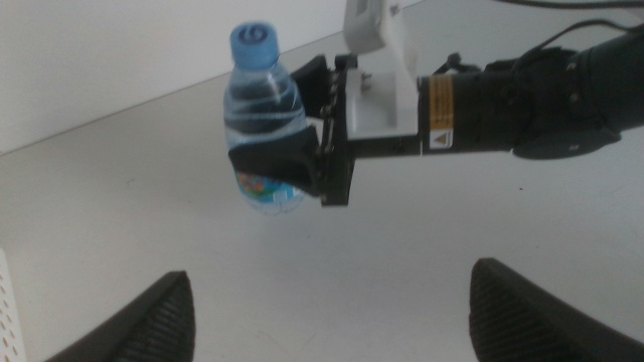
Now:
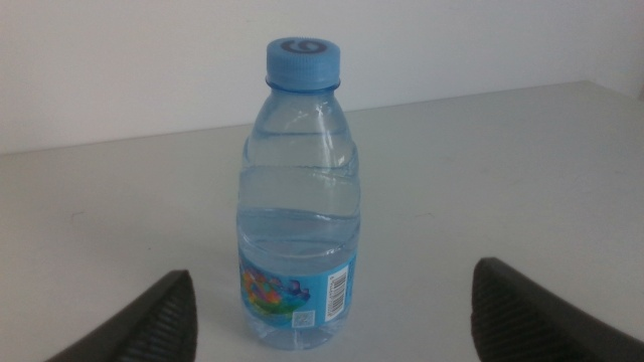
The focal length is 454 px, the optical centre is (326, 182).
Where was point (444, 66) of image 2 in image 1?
out of view
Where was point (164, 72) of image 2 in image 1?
[145, 53]
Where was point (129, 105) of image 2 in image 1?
[124, 84]
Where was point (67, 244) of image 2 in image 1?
[125, 217]
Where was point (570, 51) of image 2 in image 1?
out of view
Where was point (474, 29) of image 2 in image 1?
out of view
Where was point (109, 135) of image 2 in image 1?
[115, 110]
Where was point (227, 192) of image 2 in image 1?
[224, 151]
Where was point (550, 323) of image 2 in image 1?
on the gripper
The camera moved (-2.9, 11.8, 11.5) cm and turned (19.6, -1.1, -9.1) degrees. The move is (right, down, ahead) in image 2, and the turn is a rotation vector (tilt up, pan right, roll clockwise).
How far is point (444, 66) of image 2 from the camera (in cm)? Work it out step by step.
Match in image 1: out of view, so can't triangulate
Depth by eye ≈ 59.1 cm
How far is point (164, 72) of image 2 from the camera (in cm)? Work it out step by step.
Match in image 1: (145, 53)
Lens distortion: small
Corrected for the turn = (145, 53) rotated by (-19.6, 1.1, 9.1) degrees = (172, 187)
Shift in y = 187 - 72 = 115 px
Pixels from centre = 187 - 182 = 5 px
Depth = (focal length * move down - pixels from centre * move ahead) / shift = (454 * 11.8 - 5 * 11.5) / 115 = (5357.2 - 57.5) / 115 = 5299.7 / 115 = 46.1 cm
